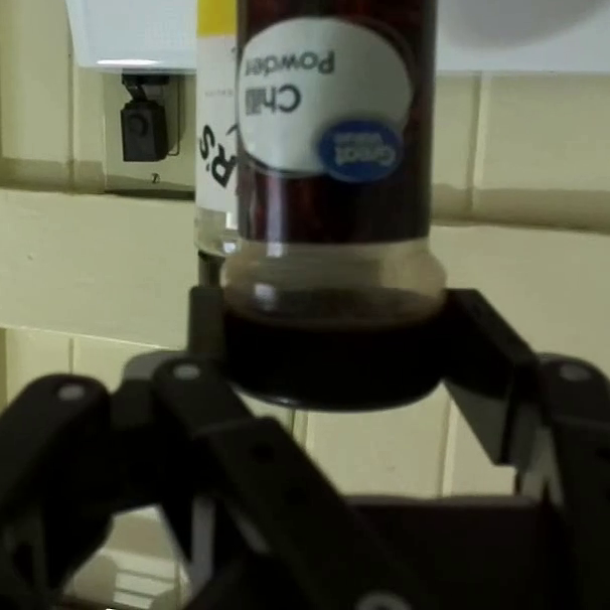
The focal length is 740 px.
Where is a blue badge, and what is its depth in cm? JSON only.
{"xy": [360, 145], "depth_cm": 14.7}
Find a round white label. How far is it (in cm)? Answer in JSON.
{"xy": [320, 67], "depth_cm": 14.6}
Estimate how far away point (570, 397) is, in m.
0.115
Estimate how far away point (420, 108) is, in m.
0.152
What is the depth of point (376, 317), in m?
0.148
